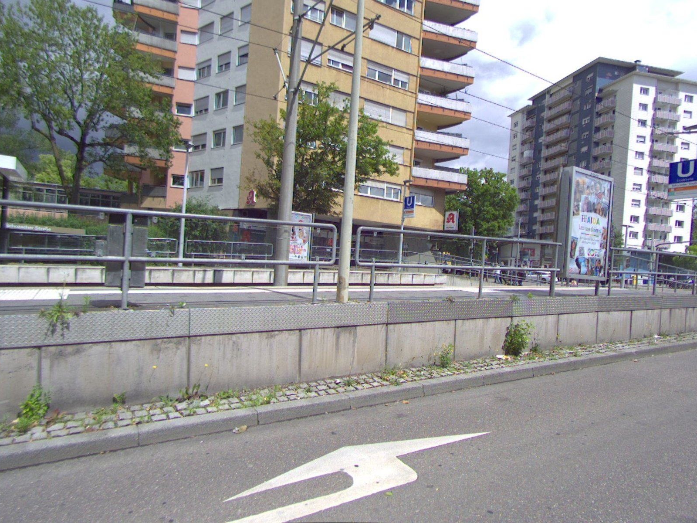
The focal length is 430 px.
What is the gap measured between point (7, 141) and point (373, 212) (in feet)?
82.6

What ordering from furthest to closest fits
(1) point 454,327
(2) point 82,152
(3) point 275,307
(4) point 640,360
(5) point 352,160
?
(2) point 82,152, (4) point 640,360, (1) point 454,327, (5) point 352,160, (3) point 275,307

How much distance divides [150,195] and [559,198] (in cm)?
3331

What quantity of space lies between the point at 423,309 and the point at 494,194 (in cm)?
4273

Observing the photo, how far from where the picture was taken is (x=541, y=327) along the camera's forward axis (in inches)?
281

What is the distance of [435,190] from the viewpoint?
35175mm

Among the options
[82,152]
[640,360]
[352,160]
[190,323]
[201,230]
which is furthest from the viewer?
[82,152]

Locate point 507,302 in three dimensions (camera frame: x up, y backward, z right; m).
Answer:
(-0.60, -6.63, 2.43)

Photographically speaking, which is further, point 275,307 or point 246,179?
point 246,179

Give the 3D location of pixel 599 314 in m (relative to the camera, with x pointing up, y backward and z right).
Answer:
(-0.95, -8.06, 4.64)

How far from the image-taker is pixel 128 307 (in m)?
3.81

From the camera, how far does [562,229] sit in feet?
24.7

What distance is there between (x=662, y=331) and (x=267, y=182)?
19.5 metres

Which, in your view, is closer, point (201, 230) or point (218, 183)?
point (201, 230)

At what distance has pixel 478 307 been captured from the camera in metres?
6.34

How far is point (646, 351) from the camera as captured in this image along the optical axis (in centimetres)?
773

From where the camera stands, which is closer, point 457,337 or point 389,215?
point 457,337

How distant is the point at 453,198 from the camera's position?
138 ft

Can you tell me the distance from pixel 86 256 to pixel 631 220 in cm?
9219

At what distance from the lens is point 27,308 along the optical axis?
3.59m

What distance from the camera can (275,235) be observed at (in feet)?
34.3

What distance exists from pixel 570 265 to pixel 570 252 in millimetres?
231

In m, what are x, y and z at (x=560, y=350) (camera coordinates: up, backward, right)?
(-1.35, -6.84, 3.35)
